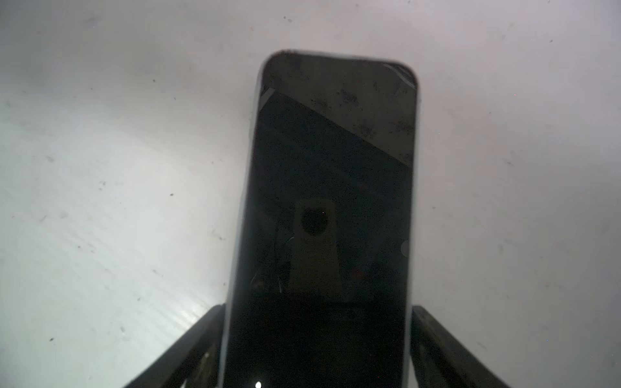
Determine the left-right offset of the bare phone located at <318, 318> from the fingertips.

From here, 0.2 centimetres to the right.

Guess how far the bare phone located at <318, 318> is from the lens.

8.8 centimetres from the camera.

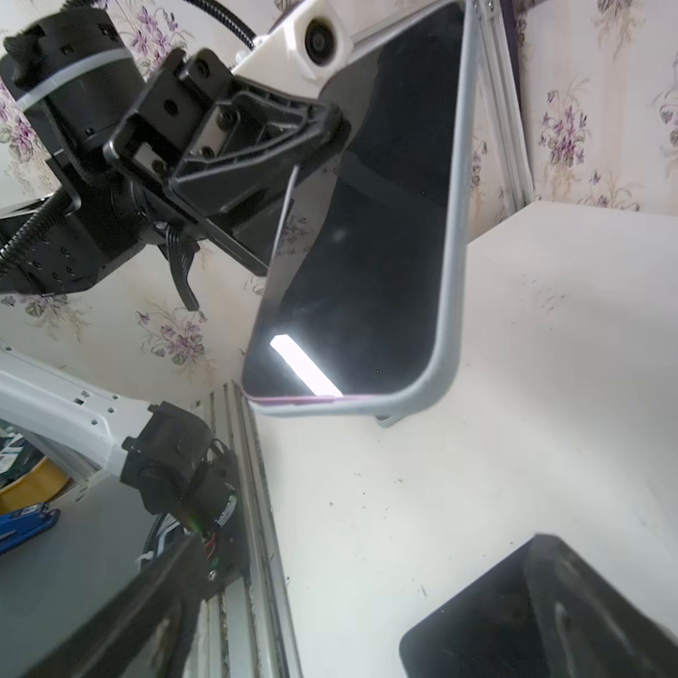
Guess how far the bare phone located at <357, 328> is from the lens.

10.3 centimetres from the camera.

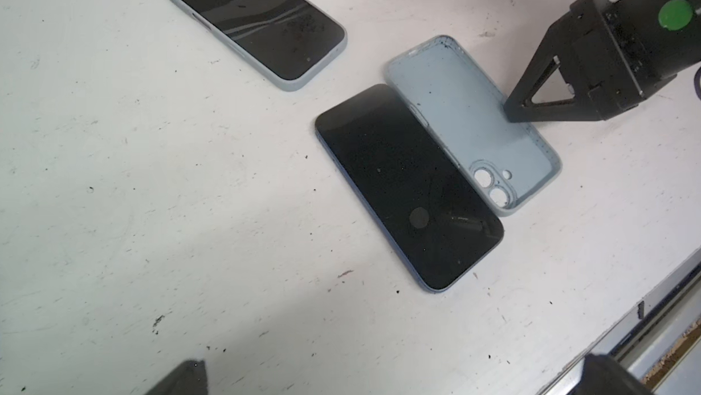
Guess how far the grey case located at <440, 81> is from the lens.

32.5 centimetres from the camera.

